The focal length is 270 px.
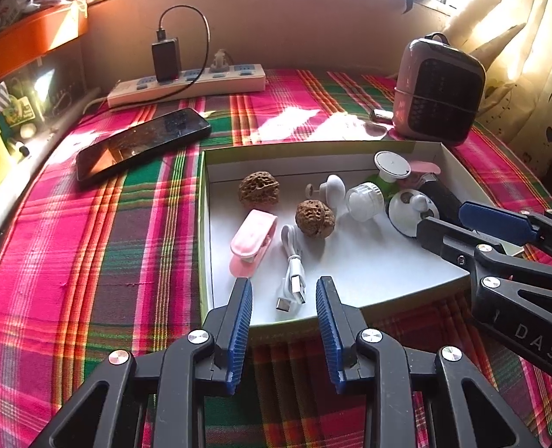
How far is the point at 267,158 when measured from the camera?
0.725 feet

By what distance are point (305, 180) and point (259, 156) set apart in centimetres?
4.7

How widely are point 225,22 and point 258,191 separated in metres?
0.434

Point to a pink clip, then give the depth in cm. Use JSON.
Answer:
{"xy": [252, 241], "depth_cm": 16.1}

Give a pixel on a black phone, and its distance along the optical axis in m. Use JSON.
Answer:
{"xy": [143, 145], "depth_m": 0.253}

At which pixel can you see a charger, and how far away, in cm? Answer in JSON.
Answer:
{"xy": [166, 60], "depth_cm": 32.6}

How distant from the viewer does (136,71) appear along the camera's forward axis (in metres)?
0.442

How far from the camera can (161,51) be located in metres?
0.313

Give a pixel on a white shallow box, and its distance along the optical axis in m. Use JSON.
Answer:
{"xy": [370, 265], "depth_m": 0.181}

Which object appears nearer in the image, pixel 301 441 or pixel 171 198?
pixel 301 441

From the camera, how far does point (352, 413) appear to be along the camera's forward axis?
118 mm

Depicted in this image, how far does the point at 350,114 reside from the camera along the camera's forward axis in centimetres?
33.7

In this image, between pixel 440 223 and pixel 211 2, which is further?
pixel 211 2

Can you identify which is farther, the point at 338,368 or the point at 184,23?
the point at 184,23

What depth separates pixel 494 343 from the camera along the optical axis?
0.136 m

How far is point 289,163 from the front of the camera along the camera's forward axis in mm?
228

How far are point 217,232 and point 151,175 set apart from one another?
102mm

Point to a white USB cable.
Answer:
(292, 278)

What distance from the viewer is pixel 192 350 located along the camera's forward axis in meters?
0.072

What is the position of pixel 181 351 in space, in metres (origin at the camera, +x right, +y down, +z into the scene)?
(-0.028, 0.038, 0.071)

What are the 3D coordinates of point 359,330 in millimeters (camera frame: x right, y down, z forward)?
(28, 36, 82)

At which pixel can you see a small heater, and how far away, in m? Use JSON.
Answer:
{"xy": [438, 91], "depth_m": 0.244}

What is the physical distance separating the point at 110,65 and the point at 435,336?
0.670m
